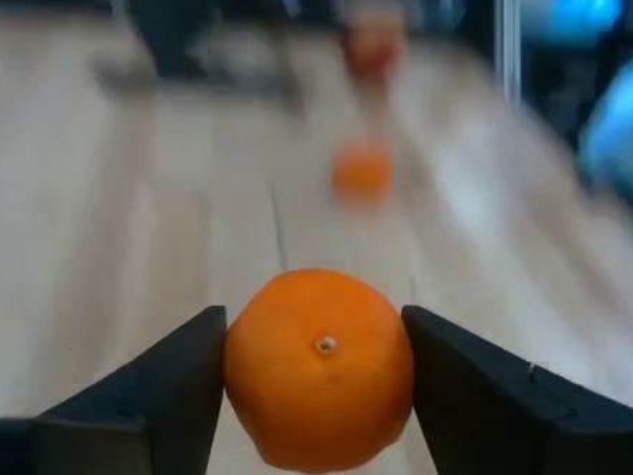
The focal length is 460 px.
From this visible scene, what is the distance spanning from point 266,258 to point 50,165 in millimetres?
170

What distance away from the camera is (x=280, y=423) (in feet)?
0.32

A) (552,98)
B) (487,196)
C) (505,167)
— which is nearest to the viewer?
(487,196)

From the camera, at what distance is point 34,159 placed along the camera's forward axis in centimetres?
30.8

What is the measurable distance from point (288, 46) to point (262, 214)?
29.9 cm

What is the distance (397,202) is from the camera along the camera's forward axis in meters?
0.34

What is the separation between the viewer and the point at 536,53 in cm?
61.9

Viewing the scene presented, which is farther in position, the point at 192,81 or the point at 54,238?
the point at 192,81

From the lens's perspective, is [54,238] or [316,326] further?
[54,238]

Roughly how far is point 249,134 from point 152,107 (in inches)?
3.48

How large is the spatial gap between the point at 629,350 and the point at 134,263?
0.943ft

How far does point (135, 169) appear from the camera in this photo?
31.9 centimetres

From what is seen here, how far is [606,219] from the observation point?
37.0 centimetres

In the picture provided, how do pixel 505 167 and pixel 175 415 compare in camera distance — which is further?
pixel 505 167

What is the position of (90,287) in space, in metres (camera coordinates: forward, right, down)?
(0.239, -0.123, 0.027)

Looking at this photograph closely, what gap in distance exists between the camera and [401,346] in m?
0.10

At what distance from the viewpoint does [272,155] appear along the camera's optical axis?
0.36 metres

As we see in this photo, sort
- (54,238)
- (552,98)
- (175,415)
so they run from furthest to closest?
(552,98) → (54,238) → (175,415)

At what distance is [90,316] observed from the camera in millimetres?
226

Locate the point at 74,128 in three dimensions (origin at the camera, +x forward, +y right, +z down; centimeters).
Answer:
(34.3, -18.8, -8.4)

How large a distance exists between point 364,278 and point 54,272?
0.582ft

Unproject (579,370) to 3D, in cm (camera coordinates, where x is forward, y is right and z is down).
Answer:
(25.7, 14.1, 7.2)

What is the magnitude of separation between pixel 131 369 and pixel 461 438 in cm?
5.6
